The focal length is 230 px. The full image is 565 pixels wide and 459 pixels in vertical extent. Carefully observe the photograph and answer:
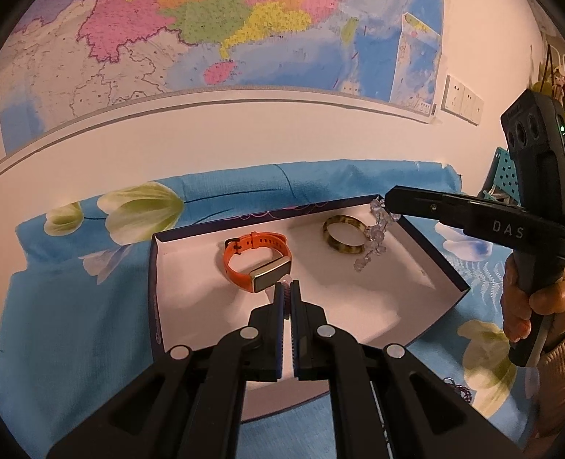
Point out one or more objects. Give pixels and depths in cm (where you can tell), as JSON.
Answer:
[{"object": "cloth", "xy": [82, 323]}, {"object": "mottled yellow-green bangle", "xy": [343, 234]}, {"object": "orange watch band", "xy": [252, 263]}, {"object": "shallow box", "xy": [195, 287], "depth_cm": 19.4}]

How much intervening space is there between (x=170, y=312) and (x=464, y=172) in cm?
82.3

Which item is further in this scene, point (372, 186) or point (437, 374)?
point (372, 186)

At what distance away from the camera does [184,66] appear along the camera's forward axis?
0.611 ft

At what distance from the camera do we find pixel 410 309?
19.2 centimetres

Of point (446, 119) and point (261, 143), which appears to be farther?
point (446, 119)

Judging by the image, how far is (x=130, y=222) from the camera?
0.822ft

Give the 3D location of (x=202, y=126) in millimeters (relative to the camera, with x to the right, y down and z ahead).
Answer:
(-98, -127, 244)

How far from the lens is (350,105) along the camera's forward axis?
292 mm

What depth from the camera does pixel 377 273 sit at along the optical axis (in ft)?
0.746

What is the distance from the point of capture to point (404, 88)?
0.968 ft

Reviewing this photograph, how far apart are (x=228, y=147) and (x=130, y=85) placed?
0.512 ft

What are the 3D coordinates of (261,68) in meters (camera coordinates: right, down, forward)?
(-0.026, -0.194, 0.220)

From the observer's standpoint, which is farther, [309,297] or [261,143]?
[261,143]

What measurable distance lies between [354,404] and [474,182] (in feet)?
3.075

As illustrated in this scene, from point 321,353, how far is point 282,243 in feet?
0.522

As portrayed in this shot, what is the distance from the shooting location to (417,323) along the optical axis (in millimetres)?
180

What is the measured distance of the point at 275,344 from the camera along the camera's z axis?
75 mm
